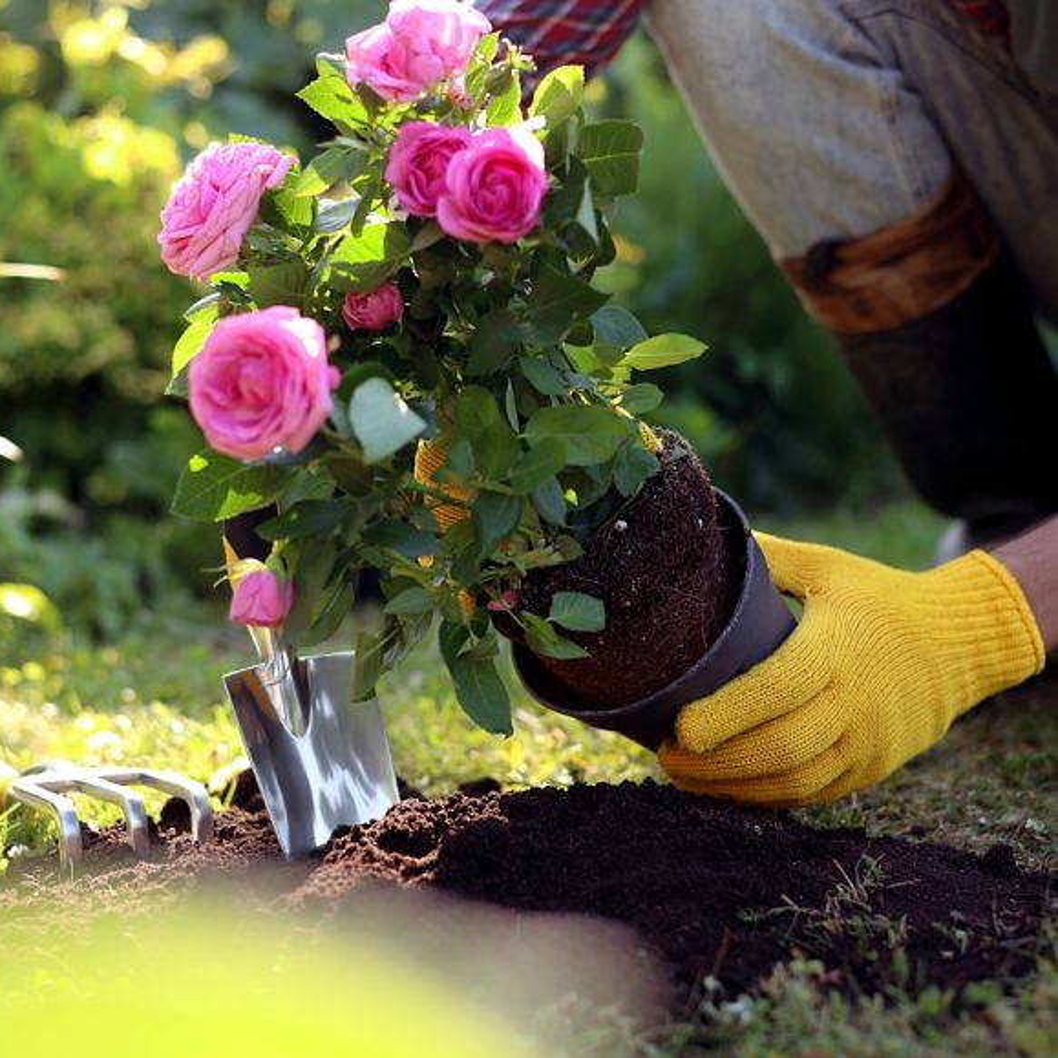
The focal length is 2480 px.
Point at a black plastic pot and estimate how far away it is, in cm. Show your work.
Location: (709, 669)
Opposite edges: (581, 720), (775, 589)
Size in the image = sqrt((775 - 581)^2 + (720 - 589)^2) = 234 px
Physical size ≈ 11.6 cm
Distance from the camera = focal length * physical size / size in the image = 2480 * 11.6 / 234 = 122.9 cm
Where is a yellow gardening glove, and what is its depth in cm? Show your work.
Location: (856, 677)
Opposite edges: (673, 779), (1020, 589)
Size in the image = sqrt((1020 - 673)^2 + (779 - 589)^2) = 396 px
Physical size ≈ 20.0 cm
Distance from the camera = focal length * physical size / size in the image = 2480 * 20.0 / 396 = 125.3 cm
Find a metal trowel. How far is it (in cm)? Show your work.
Location: (311, 740)
Opposite edges: (234, 536), (344, 825)
Size in the image = sqrt((344 - 234)^2 + (825 - 536)^2) = 309 px
Physical size ≈ 15.7 cm
Distance from the camera = focal length * physical size / size in the image = 2480 * 15.7 / 309 = 126.0 cm
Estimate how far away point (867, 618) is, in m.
1.259
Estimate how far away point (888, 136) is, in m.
1.534
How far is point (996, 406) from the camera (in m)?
1.639
